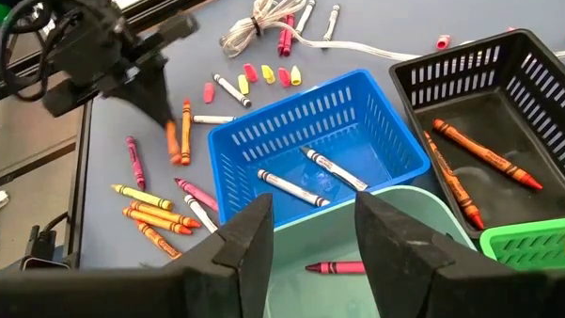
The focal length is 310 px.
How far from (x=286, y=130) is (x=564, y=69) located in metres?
0.215

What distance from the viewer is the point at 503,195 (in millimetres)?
231

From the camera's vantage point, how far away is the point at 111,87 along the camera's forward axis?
31.6 centimetres

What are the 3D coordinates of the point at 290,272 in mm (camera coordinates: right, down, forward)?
(7, 90, 245)

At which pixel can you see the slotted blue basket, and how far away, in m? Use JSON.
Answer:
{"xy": [268, 129], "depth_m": 0.285}

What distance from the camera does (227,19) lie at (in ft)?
1.566

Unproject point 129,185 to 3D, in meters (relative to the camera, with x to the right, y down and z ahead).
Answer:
(-0.174, 0.030, 0.349)

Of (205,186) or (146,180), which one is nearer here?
(205,186)

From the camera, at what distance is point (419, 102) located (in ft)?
0.933

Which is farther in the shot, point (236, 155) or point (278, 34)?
point (278, 34)

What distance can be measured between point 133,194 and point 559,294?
13.94 inches

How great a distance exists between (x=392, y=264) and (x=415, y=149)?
15.3cm

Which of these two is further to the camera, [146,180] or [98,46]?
[146,180]

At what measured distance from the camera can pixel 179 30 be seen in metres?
0.304

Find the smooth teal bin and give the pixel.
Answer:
(400, 206)

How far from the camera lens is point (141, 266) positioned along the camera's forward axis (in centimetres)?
29.0

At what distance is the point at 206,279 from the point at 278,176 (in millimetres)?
255

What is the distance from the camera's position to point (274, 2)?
433mm

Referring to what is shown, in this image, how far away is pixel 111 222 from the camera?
329mm
